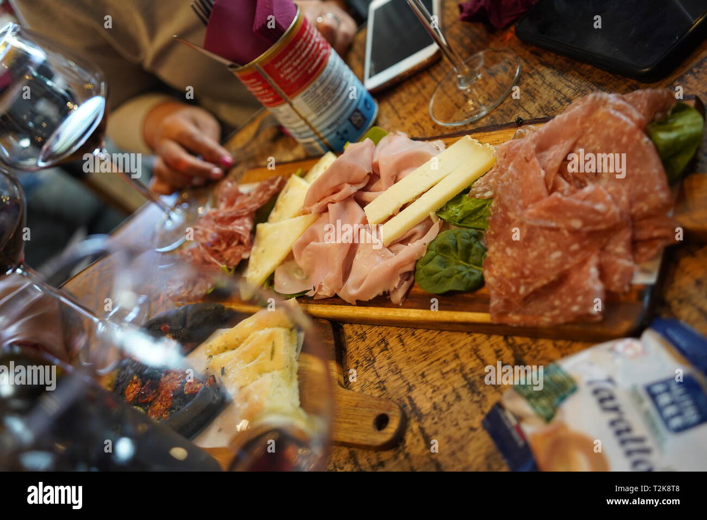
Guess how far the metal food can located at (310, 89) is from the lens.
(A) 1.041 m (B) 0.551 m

(B)

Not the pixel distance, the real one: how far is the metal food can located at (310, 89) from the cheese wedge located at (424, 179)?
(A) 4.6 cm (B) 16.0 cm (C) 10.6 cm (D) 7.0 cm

(B)

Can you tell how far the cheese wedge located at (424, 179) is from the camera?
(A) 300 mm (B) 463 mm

(B)

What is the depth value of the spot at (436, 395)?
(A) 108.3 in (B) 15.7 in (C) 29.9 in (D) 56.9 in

(B)

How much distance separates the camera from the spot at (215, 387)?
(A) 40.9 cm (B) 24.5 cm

(A)

